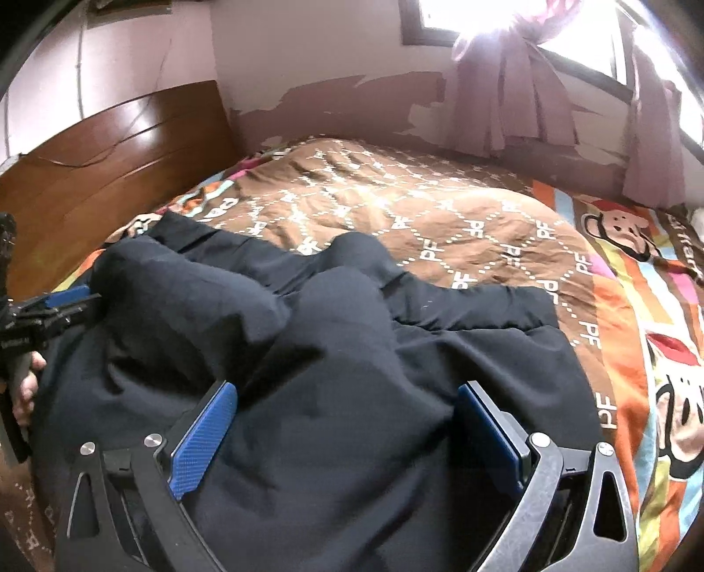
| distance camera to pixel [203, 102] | 80.7 centimetres |
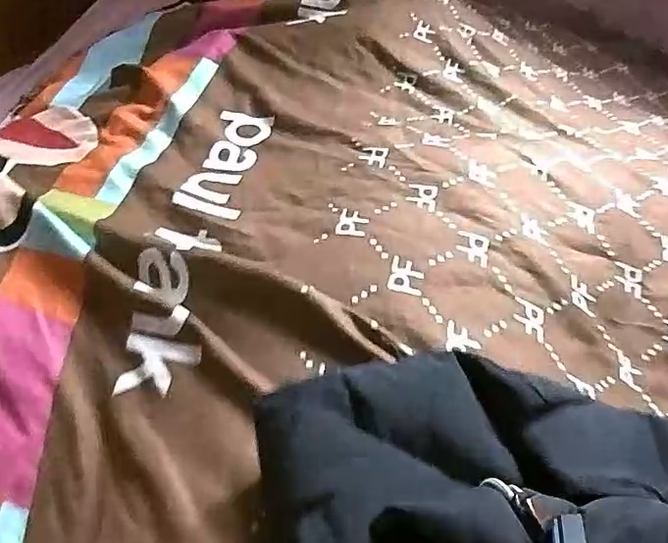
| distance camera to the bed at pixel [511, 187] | 55.4 centimetres |
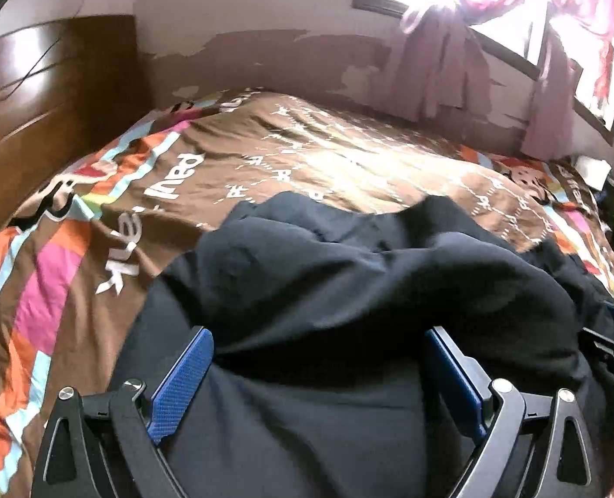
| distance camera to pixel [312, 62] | 81.8 centimetres |
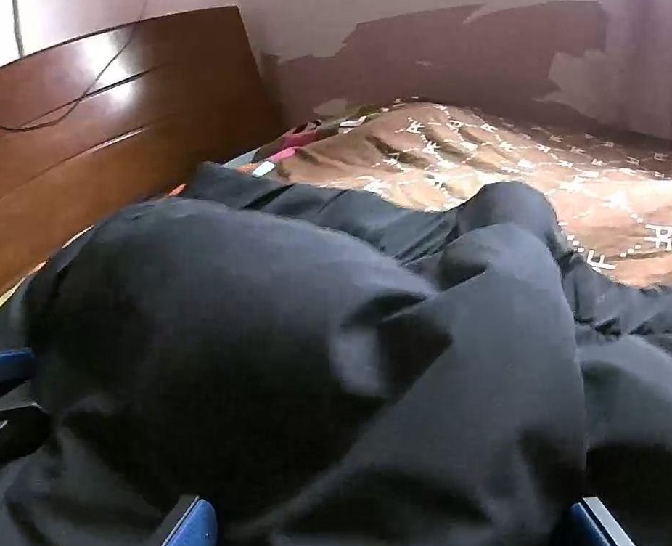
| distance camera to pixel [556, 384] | 9.3 centimetres |
